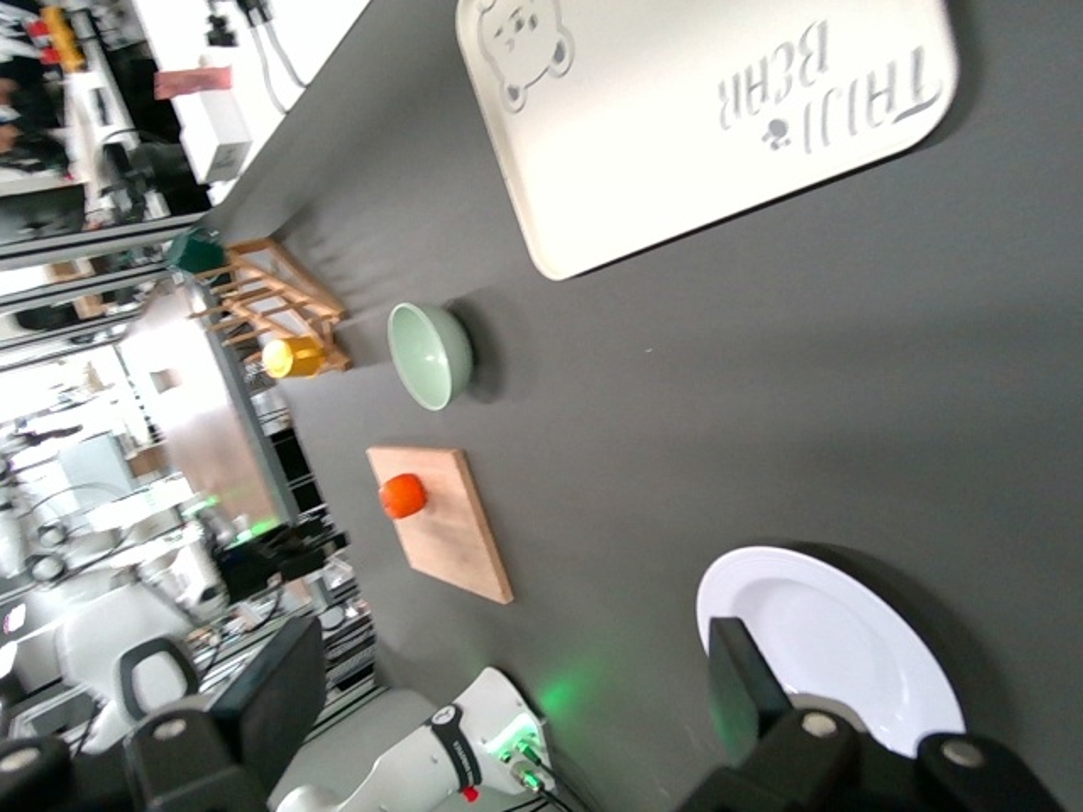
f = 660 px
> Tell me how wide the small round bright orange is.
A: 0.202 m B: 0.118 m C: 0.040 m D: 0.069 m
D
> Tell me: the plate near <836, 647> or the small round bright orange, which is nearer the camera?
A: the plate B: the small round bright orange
A
